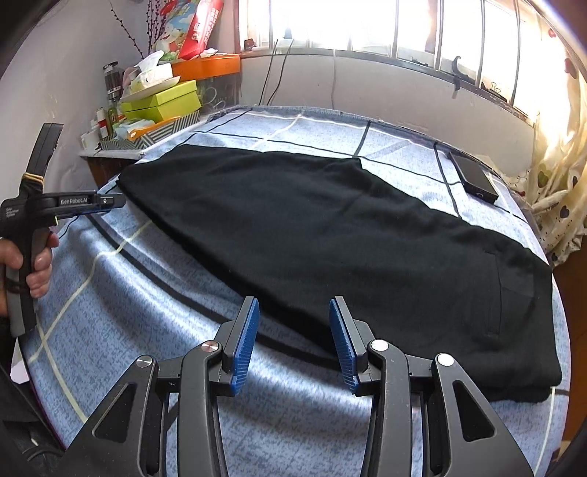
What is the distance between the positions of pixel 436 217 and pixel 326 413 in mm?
221

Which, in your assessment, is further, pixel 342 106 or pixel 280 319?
pixel 342 106

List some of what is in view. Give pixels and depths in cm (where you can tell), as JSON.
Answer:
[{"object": "blue checked bed cover", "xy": [128, 300], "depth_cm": 14.8}, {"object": "green box", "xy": [161, 100], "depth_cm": 43.6}, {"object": "barred window", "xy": [403, 26]}, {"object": "dark phone", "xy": [473, 176], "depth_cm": 30.4}, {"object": "orange box", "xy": [206, 66], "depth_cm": 51.1}, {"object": "curtain", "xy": [557, 176]}]

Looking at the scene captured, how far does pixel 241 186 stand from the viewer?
0.26 metres

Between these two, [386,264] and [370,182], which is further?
[370,182]

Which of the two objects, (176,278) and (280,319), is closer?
(280,319)

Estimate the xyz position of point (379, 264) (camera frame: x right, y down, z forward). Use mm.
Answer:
(73, 15, 178)

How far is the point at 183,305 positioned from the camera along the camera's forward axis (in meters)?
0.15

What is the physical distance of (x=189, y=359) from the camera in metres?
0.07

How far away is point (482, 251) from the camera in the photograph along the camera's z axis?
0.17 m

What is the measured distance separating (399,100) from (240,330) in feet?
2.43

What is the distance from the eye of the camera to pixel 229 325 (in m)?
0.09

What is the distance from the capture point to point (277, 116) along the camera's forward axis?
502mm

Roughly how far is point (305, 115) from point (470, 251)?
1.532ft

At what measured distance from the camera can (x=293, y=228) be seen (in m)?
0.21

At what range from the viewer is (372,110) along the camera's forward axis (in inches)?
23.33

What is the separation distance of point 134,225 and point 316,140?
0.33 metres

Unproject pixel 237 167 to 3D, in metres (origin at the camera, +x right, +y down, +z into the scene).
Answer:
(-0.075, -0.108, 0.294)
